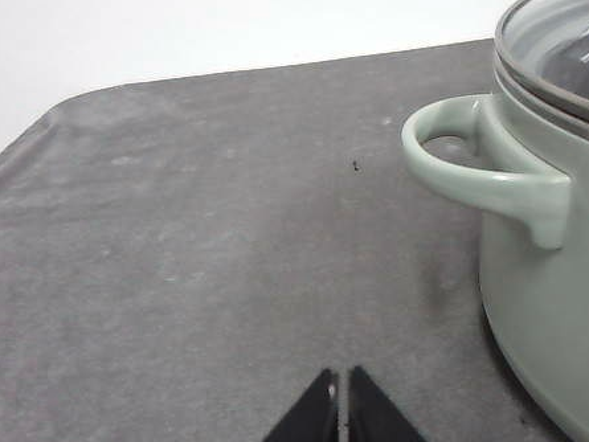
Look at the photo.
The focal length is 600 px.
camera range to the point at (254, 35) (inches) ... 29
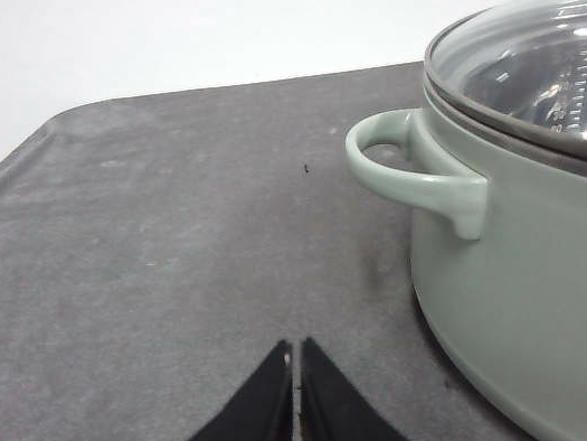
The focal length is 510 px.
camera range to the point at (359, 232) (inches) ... 15
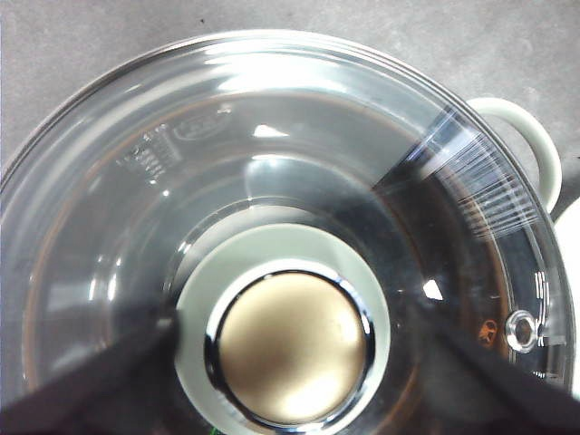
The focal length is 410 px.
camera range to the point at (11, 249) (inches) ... 6
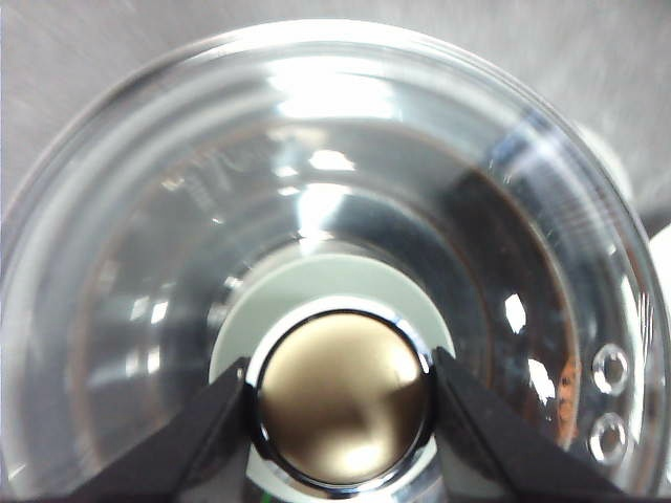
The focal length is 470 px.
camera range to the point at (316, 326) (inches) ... 4
